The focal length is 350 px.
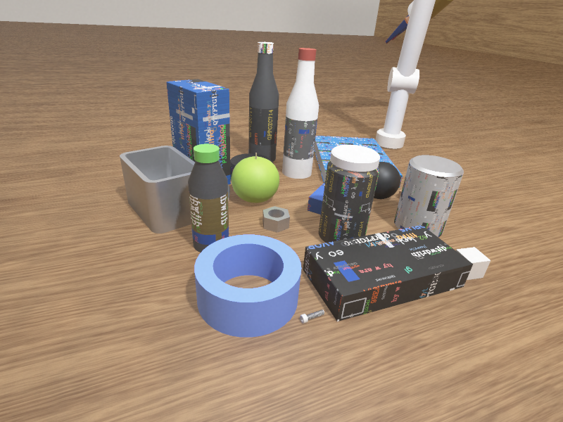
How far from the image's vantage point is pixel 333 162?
0.45m

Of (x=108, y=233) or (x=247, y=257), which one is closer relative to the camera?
(x=247, y=257)

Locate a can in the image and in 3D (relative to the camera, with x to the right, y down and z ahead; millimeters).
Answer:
(428,193), at (204, -24, 489)

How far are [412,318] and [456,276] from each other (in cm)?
8.3

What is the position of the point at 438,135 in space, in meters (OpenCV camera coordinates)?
(0.448, -0.216, 1.005)

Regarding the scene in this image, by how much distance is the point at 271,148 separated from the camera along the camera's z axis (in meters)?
0.74

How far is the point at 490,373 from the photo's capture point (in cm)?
33.5

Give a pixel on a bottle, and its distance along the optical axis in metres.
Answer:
[207,197], 0.426 metres

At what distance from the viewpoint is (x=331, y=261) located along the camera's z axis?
0.41m

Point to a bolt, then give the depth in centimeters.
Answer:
[311,316], 37.6 centimeters

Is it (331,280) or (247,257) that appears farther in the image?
(247,257)

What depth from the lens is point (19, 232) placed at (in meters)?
0.49

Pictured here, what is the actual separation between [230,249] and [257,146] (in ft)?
1.22

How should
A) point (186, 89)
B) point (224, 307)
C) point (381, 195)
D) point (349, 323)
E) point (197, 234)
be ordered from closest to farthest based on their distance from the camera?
point (224, 307) < point (349, 323) < point (197, 234) < point (186, 89) < point (381, 195)

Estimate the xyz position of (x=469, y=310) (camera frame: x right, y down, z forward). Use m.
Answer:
(0.218, 0.115, 0.406)

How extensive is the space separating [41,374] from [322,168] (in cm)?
54.9

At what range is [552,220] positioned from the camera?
23.84 inches

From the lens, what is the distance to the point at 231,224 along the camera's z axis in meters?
0.53

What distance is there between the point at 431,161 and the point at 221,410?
1.371ft

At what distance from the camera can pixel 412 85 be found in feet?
2.63
